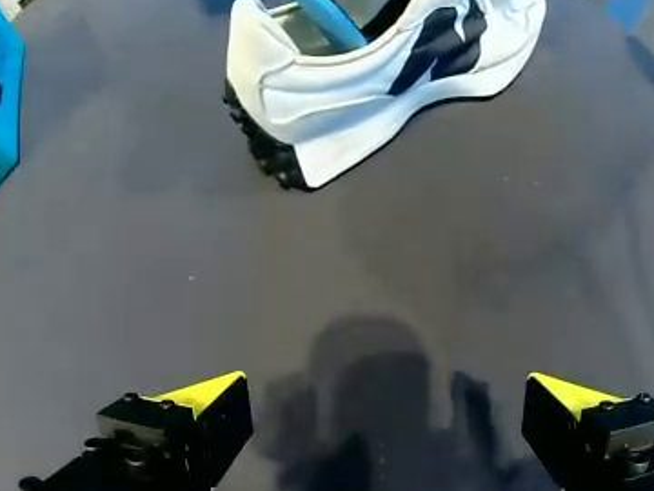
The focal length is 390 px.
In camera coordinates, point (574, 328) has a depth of 194 millimeters.
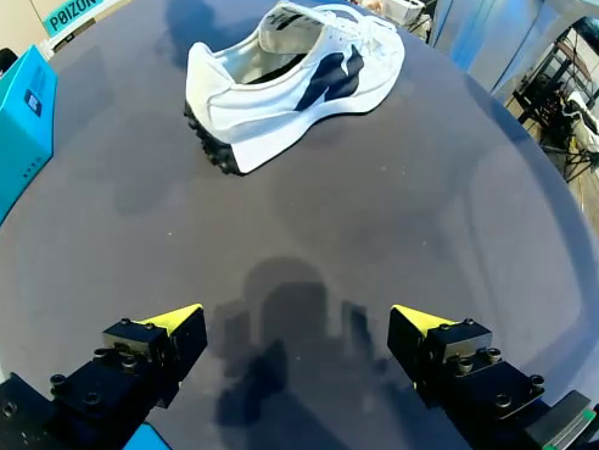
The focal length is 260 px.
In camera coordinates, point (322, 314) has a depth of 205 millimeters.
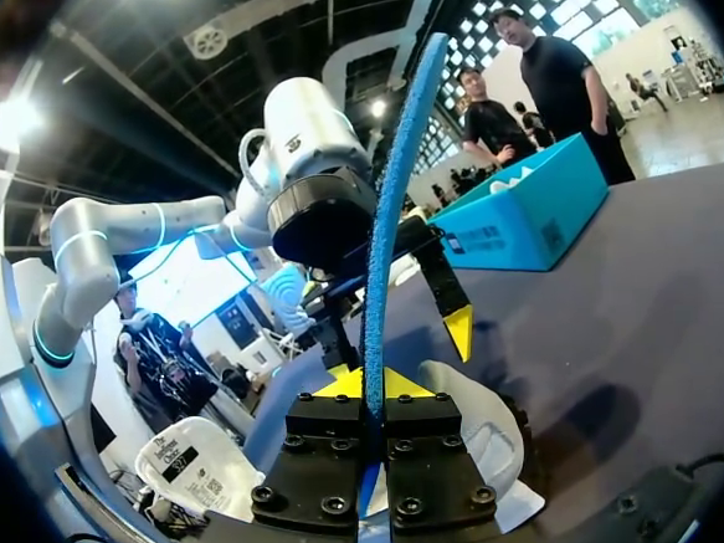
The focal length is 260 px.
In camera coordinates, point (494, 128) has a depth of 1449 millimeters.
